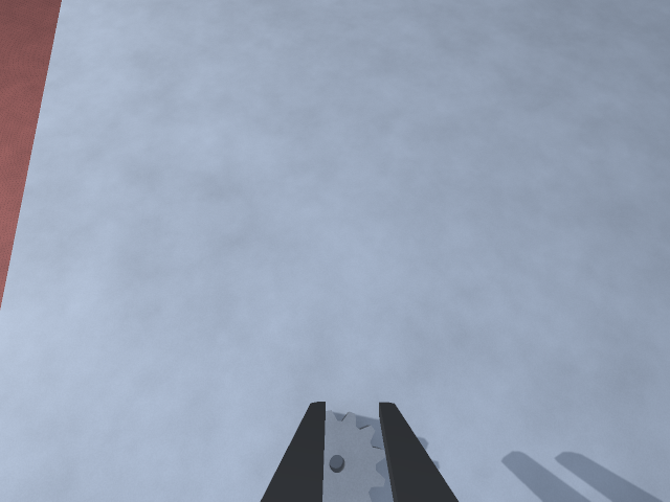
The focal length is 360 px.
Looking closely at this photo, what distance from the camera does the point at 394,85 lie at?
0.34 meters

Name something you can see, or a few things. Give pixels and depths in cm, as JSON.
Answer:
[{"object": "gear", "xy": [355, 460], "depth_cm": 18.8}]

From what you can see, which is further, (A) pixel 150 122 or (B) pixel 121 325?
(A) pixel 150 122

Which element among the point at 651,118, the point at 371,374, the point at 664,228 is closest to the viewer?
the point at 371,374

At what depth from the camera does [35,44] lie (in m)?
1.38

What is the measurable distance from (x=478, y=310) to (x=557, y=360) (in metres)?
0.06

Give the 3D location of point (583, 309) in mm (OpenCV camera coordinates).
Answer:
(174, 41, 251)

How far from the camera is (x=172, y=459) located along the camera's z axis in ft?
0.67

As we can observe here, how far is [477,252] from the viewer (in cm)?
26.8

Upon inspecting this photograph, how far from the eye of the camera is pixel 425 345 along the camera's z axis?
237mm

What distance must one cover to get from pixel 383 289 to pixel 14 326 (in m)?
0.25

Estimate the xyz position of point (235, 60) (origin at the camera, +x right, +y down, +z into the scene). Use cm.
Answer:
(-9.9, -18.9, 35.4)

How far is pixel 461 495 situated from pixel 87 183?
0.34 metres

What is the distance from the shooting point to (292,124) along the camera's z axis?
319mm

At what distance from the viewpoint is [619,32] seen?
39.1 centimetres

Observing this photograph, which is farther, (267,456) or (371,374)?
(371,374)

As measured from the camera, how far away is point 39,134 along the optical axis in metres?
0.31

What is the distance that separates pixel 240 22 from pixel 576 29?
365 mm
